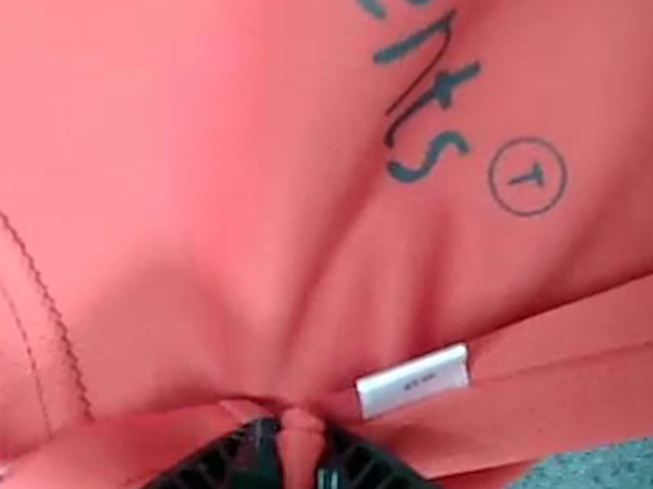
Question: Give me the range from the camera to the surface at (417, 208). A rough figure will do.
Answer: 137 millimetres

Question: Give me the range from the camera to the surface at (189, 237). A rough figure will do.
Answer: 140 millimetres

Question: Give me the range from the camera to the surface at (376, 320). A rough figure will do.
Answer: 145 millimetres

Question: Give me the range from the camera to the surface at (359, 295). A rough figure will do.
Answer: 144 millimetres

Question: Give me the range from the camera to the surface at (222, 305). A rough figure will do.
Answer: 145 millimetres

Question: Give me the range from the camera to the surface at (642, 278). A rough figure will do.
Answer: 141 millimetres

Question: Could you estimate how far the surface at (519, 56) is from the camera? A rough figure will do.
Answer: 127 millimetres

